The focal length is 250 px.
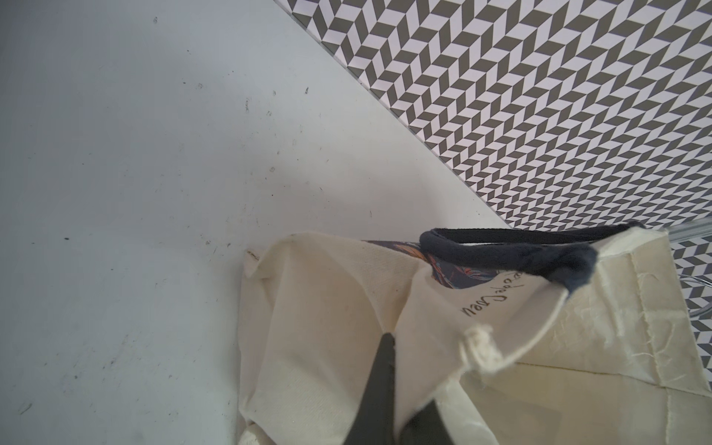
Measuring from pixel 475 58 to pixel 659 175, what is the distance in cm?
46.5

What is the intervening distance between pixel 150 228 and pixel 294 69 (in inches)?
10.56

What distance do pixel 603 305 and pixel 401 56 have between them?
1.324 feet

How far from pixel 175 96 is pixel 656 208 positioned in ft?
3.06

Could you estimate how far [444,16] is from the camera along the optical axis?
35.3cm

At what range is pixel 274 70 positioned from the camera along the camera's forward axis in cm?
33.1

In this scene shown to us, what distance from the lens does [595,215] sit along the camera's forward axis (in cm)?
62.9

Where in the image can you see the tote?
(327, 308)

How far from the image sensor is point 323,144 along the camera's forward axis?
1.185 feet

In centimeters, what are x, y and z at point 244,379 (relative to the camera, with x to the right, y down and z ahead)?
(-10.1, 12.2, 21.0)

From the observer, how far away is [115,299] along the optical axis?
181 millimetres

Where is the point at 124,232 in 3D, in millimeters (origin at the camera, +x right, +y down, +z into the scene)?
(-188, 5, 195)

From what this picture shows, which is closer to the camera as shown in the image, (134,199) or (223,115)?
(134,199)

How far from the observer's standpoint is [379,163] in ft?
1.42

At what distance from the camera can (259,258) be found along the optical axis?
240mm

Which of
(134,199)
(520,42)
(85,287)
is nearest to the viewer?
(85,287)

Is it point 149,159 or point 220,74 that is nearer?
point 149,159

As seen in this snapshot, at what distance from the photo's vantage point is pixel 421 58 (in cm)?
39.7
